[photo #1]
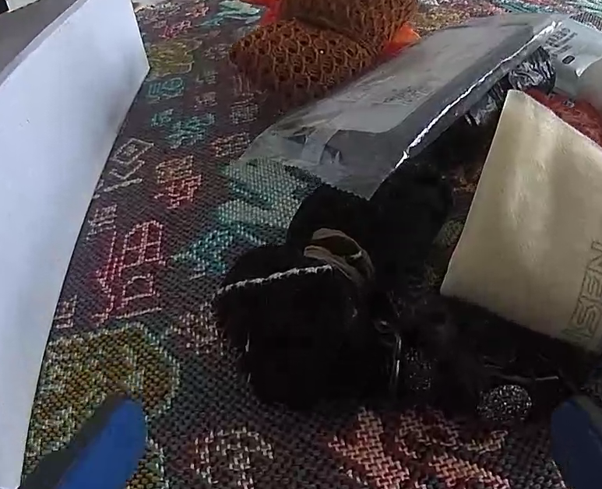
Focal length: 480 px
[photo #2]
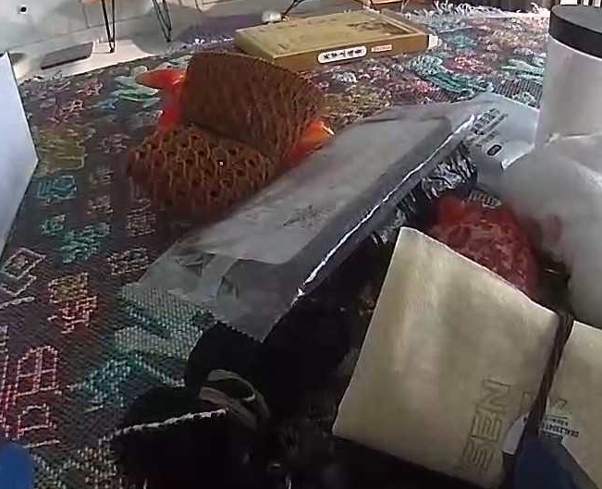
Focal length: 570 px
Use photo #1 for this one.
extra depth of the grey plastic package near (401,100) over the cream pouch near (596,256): 8.5 centimeters
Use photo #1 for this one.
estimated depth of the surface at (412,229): 18.4 centimeters
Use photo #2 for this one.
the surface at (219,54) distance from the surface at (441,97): 23.4 centimeters
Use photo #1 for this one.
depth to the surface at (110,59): 32.4 centimeters
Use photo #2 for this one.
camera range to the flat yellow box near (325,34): 59.6 centimeters
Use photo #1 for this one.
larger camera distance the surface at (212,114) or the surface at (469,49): the surface at (212,114)
